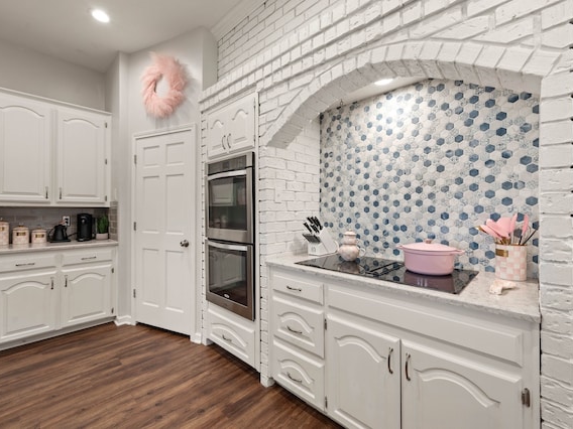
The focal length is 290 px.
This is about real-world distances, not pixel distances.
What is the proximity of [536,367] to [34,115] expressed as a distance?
4042 millimetres

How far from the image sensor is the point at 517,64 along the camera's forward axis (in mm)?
1051

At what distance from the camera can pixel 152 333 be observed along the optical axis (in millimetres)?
2887

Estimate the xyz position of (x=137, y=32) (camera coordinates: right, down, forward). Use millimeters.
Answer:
(-1466, -1793, 2838)

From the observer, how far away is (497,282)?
124 centimetres

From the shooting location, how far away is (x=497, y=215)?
161cm

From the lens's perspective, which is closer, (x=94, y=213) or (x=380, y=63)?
(x=380, y=63)

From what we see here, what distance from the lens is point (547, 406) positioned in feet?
3.22

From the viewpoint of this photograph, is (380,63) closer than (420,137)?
Yes

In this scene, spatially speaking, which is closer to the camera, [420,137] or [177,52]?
[420,137]

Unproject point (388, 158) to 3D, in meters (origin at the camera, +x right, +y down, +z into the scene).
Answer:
(0.73, -0.40, 2.07)

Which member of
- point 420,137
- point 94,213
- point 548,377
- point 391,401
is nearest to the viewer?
point 548,377

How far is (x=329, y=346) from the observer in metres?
1.63

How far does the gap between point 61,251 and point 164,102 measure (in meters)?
1.78

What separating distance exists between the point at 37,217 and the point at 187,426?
2.87 m

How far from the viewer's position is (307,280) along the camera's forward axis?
1749 mm

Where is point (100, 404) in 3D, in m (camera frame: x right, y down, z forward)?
(-1.18, 1.20, 1.82)

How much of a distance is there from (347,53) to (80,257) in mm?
3067

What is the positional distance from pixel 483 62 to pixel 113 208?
355 cm

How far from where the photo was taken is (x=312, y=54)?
1.76 m

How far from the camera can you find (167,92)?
286 centimetres

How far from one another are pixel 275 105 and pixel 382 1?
84 cm

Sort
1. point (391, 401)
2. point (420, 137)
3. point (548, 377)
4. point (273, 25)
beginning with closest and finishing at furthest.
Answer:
1. point (548, 377)
2. point (391, 401)
3. point (420, 137)
4. point (273, 25)
